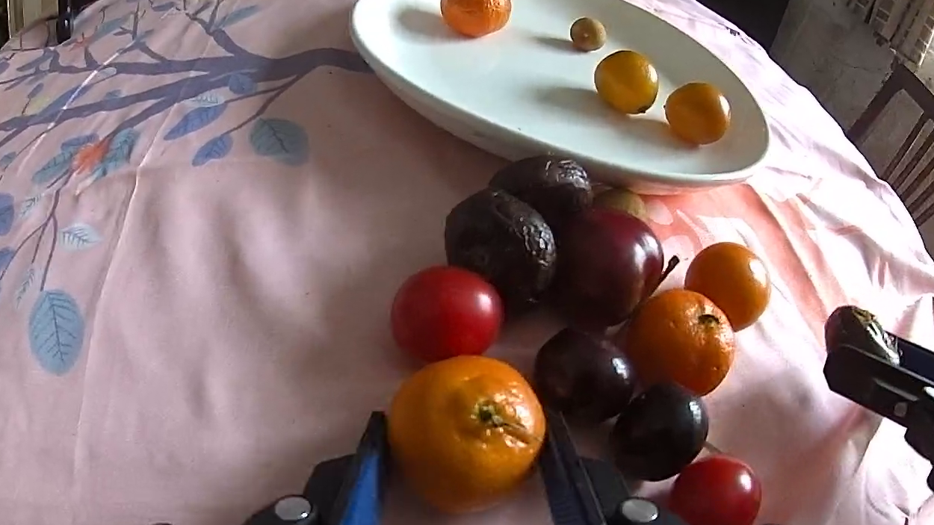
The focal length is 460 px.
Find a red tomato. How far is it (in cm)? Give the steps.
Location: (445, 312)
Opposite edges: (391, 321), (500, 303)
Size in the image = √((500 − 391)² + (321 − 303)²) = 110 px
Physical size ≈ 3.1 cm
Depth = focal length × physical size / size in the image = 460 × 3.1 / 110 = 13.0 cm
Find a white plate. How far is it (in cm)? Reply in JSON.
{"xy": [515, 92], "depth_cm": 22.5}
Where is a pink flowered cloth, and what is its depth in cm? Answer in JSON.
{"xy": [134, 278], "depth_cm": 13.9}
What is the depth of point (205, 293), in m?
0.141
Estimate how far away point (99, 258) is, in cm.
14.0
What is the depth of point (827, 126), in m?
0.310
